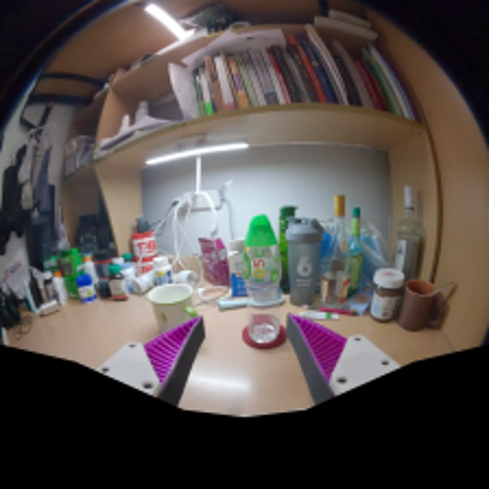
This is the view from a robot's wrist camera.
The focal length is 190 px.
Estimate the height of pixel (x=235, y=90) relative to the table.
Its height is 21.2 inches.
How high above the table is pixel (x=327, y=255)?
It's 5.2 inches up.
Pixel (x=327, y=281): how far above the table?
Its height is 2.9 inches.
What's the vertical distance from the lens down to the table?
It's 9.9 inches up.
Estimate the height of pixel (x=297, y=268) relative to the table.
Its height is 4.1 inches.
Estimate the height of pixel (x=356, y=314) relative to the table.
Its height is 0.0 inches.
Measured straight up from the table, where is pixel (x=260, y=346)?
Its height is 0.0 inches.
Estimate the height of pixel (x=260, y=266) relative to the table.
It's 6.4 inches up.
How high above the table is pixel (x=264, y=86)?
It's 21.7 inches up.
